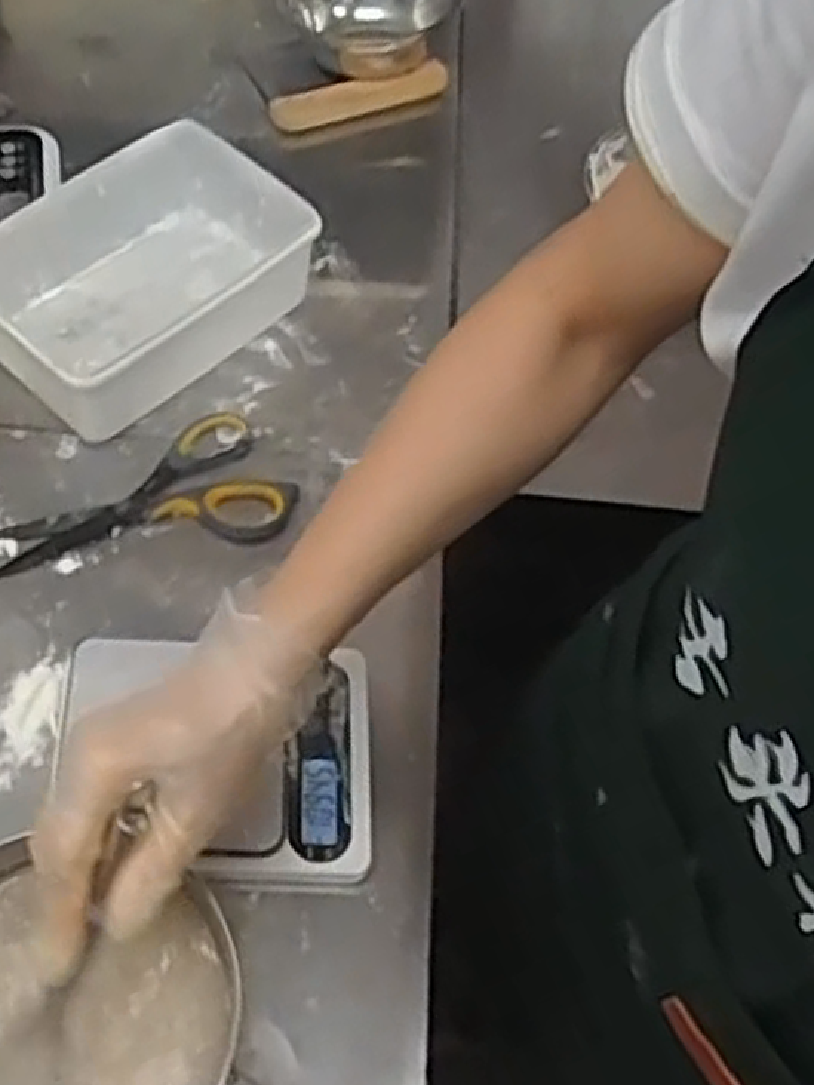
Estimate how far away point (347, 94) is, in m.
0.941
